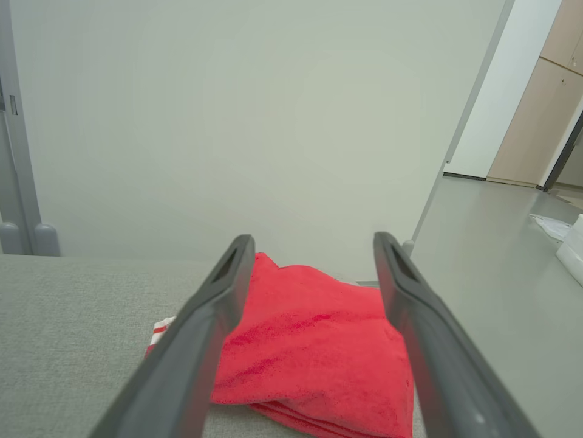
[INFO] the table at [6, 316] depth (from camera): 277 mm
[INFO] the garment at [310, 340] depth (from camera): 275 mm
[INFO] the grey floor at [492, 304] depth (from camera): 1174 mm
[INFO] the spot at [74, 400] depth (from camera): 229 mm
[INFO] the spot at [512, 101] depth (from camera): 2553 mm
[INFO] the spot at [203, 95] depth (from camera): 628 mm
